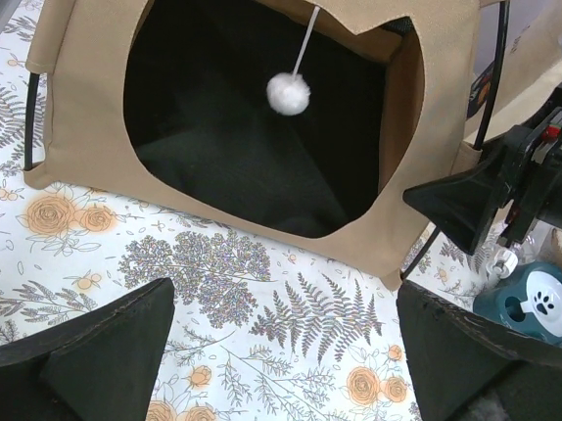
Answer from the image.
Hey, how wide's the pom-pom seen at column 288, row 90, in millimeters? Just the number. 41
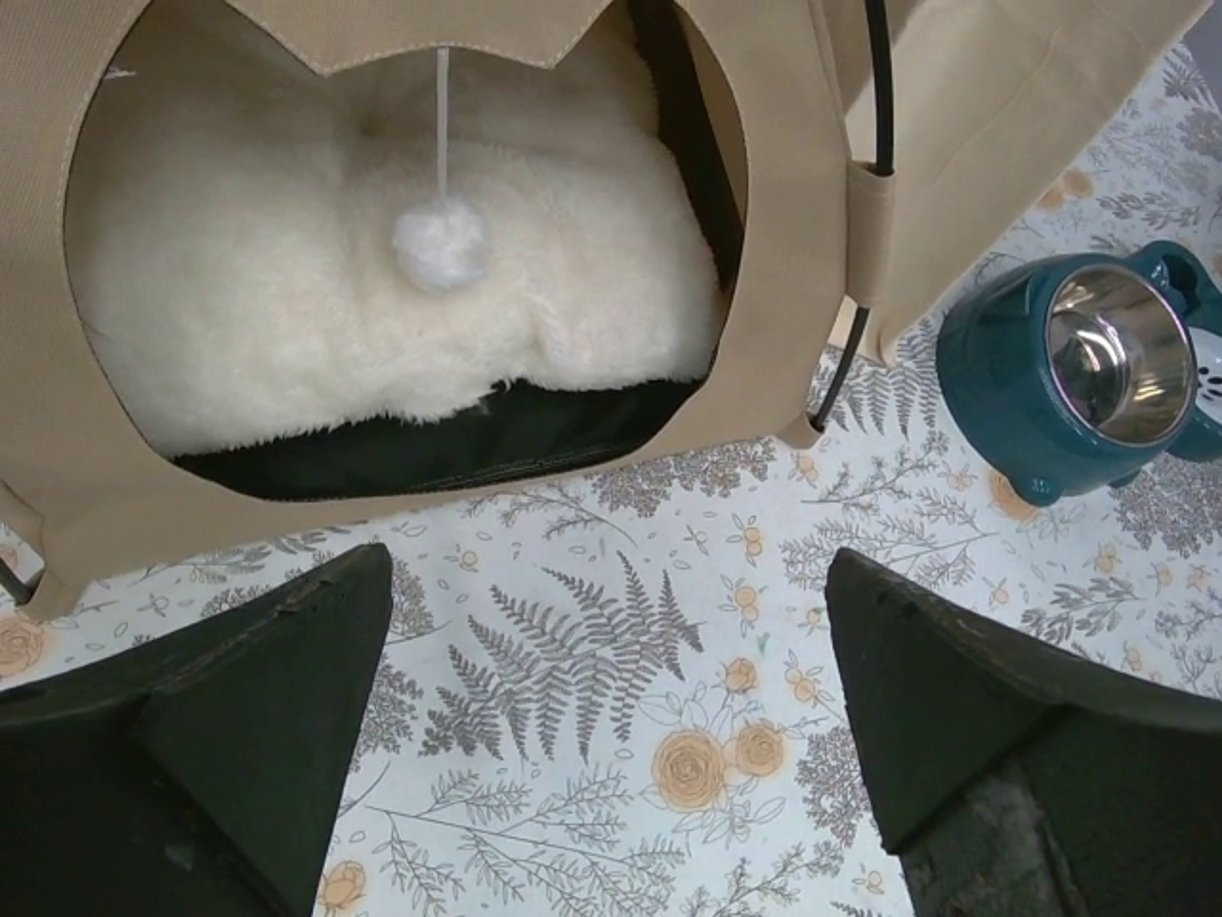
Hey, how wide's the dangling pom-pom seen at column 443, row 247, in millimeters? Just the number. 38
